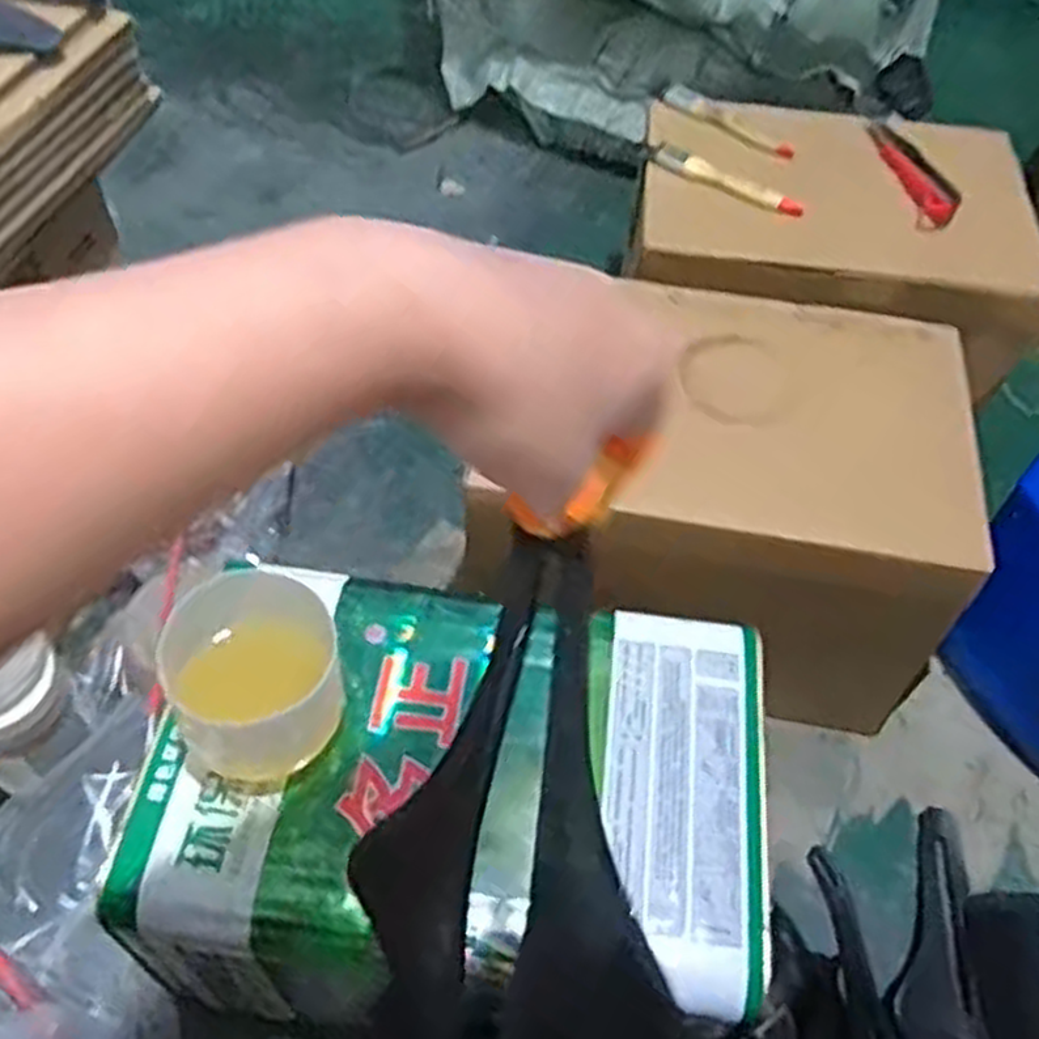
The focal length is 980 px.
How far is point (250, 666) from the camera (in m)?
0.51
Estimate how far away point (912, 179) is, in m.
0.89
